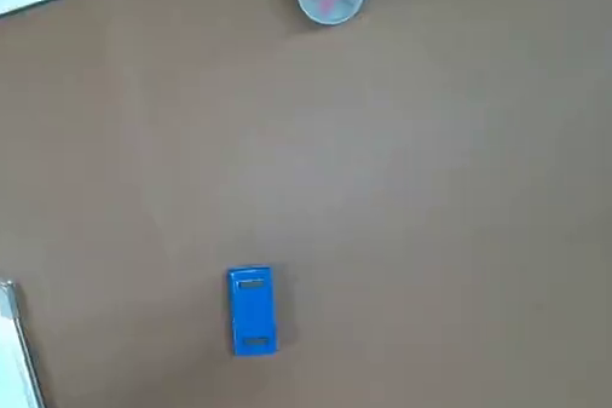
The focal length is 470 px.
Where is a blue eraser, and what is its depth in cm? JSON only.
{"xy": [252, 299], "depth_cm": 57.6}
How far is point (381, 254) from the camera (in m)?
0.597
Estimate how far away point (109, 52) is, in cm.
59.2
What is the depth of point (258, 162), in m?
0.595
